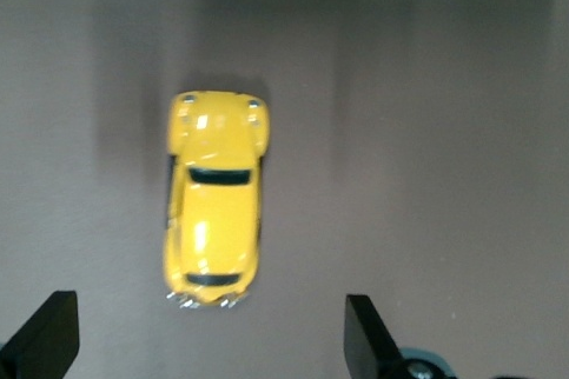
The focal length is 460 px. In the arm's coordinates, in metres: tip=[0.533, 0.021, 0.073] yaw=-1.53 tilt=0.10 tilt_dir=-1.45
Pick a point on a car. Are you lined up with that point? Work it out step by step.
Car: at (214, 212)
Where the gripper would land: (211, 264)
Offset right in the image: about 0.002 m
Offset up in the image: about 0.023 m
Image right, in the arm's axes = (cos(yaw), sin(yaw)) = (cos(-1.53), sin(-1.53)) = (0.041, -0.999)
Image up, in the arm's axes = (-sin(yaw), cos(yaw)) = (0.999, 0.041)
Move = offset right * image right + offset up * image up = 0.002 * (0.041, -0.999) + 0.023 * (0.999, 0.041) = (0.023, -0.001) m
Target = tip + move = (0.533, 0.021) + (0.023, -0.001) = (0.556, 0.020) m
Length of the move = sqrt(0.023^2 + (-0.001)^2) = 0.023 m
Lined up (within 0.02 m)? 0.023 >= 0.02, so no
